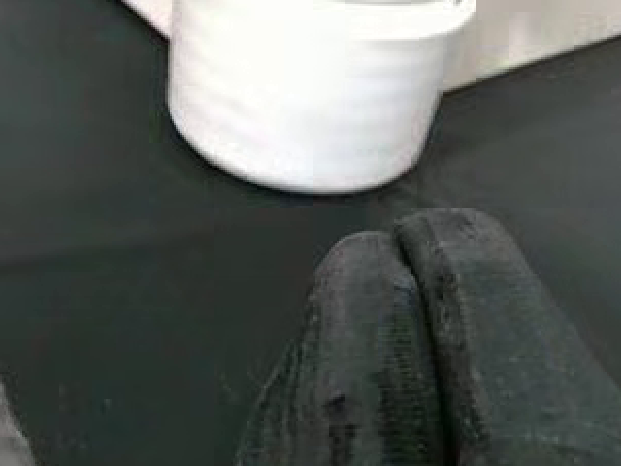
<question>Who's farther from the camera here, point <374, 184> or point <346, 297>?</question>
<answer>Point <374, 184> is farther.</answer>
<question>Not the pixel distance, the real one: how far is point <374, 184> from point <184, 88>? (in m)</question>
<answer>roughly 0.043 metres</answer>
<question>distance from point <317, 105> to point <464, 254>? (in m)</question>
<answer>I get 0.078 metres.</answer>
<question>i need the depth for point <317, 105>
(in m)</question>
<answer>Point <317, 105> sits about 0.150 metres away.</answer>
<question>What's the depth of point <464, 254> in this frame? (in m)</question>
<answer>About 0.077 metres.</answer>
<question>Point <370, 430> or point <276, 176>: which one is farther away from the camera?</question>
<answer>Point <276, 176> is more distant.</answer>
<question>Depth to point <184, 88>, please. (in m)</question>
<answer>Approximately 0.163 metres.</answer>
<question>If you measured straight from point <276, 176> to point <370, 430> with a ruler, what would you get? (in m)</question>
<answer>Estimated: 0.087 metres.</answer>
